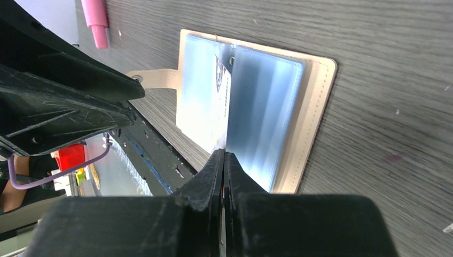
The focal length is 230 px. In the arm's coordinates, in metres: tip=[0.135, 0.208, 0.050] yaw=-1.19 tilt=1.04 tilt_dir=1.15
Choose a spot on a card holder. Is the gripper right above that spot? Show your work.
Card holder: pixel (318, 102)
Spot straight below the gripper: (255, 147)
Offset right in the image ≈ 0.044 m
Offset up in the image ≈ 0.035 m
Image right, in the arm's axes = (cos(yaw), sin(yaw)) = (cos(-1.19), sin(-1.19)) = (0.372, -0.928)
Image up, in the arm's axes = (-sin(yaw), cos(yaw)) = (0.928, 0.372)
Move = offset right · image right + offset up · image up = 0.044 · (0.372, -0.928) + 0.035 · (0.928, 0.372) = (0.049, -0.028) m
Goal = tip + move = (0.135, 0.208) + (0.049, -0.028) = (0.184, 0.180) m
Distance to move = √(0.049² + (-0.028)²) = 0.056 m
Lined up (within 0.02 m)? 0.056 ≥ 0.02, so no
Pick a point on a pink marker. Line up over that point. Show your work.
Pink marker: pixel (96, 21)
Spot straight below the gripper: (255, 147)
Offset right in the image ≈ -0.341 m
Offset up in the image ≈ 0.142 m
Image right, in the arm's axes = (cos(yaw), sin(yaw)) = (cos(-1.19), sin(-1.19)) = (0.372, -0.928)
Image up, in the arm's axes = (-sin(yaw), cos(yaw)) = (0.928, 0.372)
Move = offset right · image right + offset up · image up = -0.341 · (0.372, -0.928) + 0.142 · (0.928, 0.372) = (0.005, 0.369) m
Goal = tip + move = (0.135, 0.208) + (0.005, 0.369) = (0.140, 0.577) m
Distance to move = √(0.005² + 0.369²) = 0.369 m
Already lined up (within 0.02 m)? 0.369 ≥ 0.02, so no
